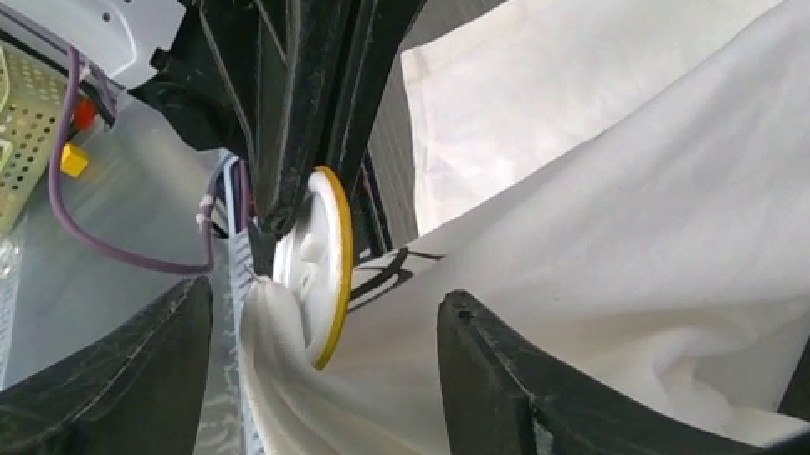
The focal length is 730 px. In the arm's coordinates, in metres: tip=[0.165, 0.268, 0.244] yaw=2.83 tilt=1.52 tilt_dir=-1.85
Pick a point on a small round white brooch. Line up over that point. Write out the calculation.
Small round white brooch: pixel (317, 261)
Where the gripper would land: (320, 298)
Gap right in the image ~ 0.008 m
Gap up in the image ~ 0.001 m
Image right, in the arm's axes = (cos(yaw), sin(yaw)) = (cos(2.83), sin(2.83)) = (-0.952, 0.307)
Image up, in the arm's axes = (-sin(yaw), cos(yaw)) = (-0.307, -0.952)
Move = gap right * image right + gap up * image up = 0.008 * (-0.952, 0.307) + 0.001 * (-0.307, -0.952) = (-0.008, 0.002) m
Goal = tip + move = (0.165, 0.268) + (-0.008, 0.002) = (0.157, 0.270) m
Length of the move = sqrt((-0.008)**2 + 0.002**2) = 0.008 m
Lined up before the move (within 0.02 m)? 0.008 < 0.02, so yes
